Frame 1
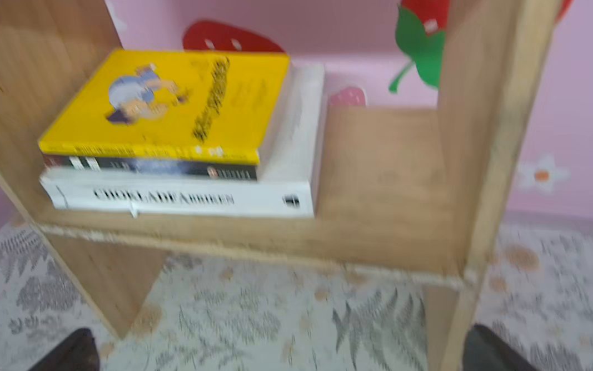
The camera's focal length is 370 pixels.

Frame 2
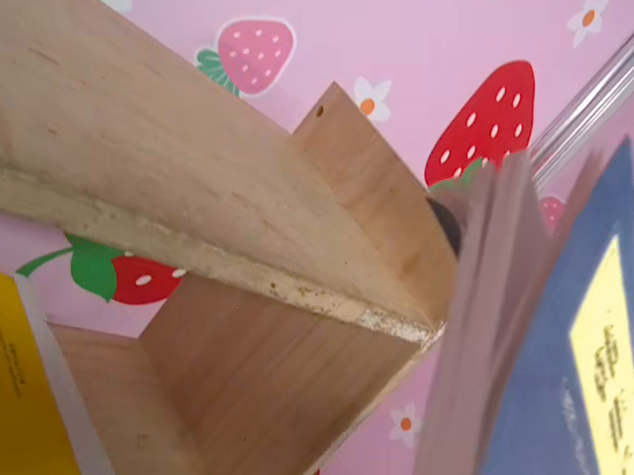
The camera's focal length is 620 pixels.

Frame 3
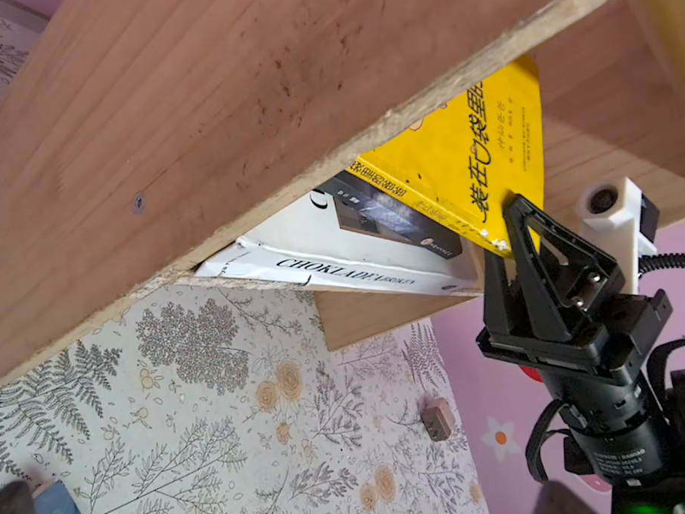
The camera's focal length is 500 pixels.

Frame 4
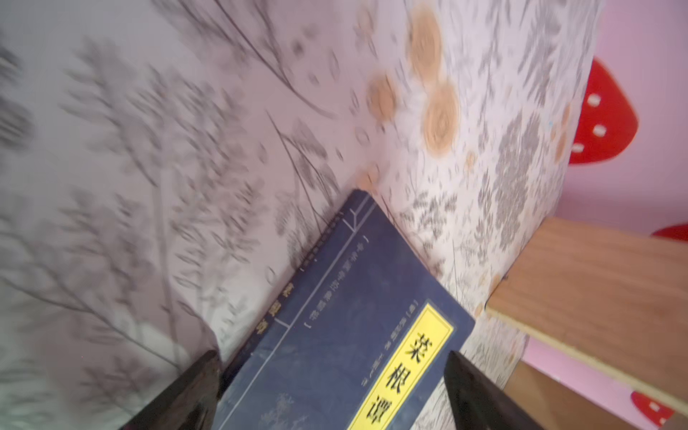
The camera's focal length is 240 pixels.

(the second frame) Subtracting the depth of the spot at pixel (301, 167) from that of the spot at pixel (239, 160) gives -9.3 cm.
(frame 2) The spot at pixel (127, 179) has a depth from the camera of 24.2 cm.
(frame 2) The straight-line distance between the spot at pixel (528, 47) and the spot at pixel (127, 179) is 61.0 cm.
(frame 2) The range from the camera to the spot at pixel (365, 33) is 63.0 cm.
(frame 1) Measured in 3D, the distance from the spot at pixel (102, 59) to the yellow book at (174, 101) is 13.2 cm.
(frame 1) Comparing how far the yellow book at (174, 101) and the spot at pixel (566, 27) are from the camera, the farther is the spot at pixel (566, 27).
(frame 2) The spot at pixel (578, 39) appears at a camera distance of 76.1 cm.
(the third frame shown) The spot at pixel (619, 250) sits 35.6 cm from the camera.
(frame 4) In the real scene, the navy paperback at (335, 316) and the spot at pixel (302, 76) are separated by 9.9 cm, point to point.
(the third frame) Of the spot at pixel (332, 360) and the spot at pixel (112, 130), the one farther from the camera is the spot at pixel (332, 360).
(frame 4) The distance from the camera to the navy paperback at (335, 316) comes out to 11.9 cm.
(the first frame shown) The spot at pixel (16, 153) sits 32.3 cm from the camera.
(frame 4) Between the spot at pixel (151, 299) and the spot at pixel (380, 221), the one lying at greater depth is the spot at pixel (380, 221).
